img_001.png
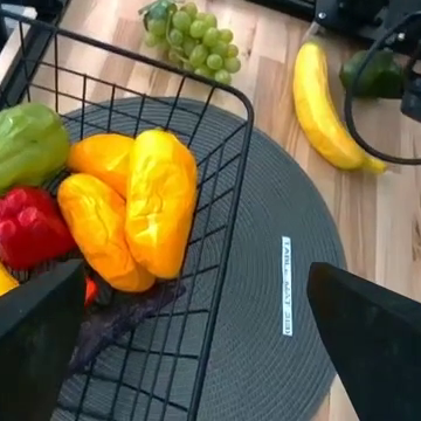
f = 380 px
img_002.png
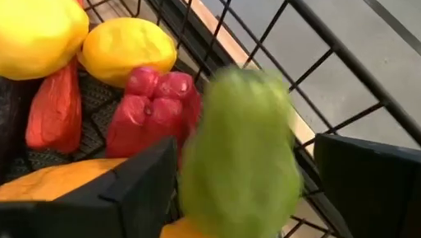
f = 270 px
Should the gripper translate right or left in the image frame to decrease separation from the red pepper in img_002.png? Left
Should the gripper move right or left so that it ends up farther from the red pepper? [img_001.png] Right
